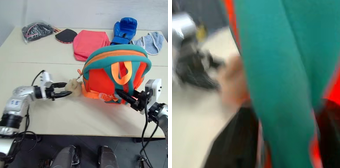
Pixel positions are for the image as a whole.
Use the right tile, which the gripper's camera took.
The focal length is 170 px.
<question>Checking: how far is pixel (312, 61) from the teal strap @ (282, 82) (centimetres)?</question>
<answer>1.5 cm</answer>
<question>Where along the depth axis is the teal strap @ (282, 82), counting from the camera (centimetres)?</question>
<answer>6.0 cm</answer>
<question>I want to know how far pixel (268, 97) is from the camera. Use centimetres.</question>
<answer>6.2 cm</answer>
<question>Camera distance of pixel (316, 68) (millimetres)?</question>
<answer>64 mm</answer>
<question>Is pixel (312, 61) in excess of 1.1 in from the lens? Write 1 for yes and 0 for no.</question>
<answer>1</answer>
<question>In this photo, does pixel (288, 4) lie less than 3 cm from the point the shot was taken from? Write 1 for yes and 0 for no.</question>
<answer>0</answer>
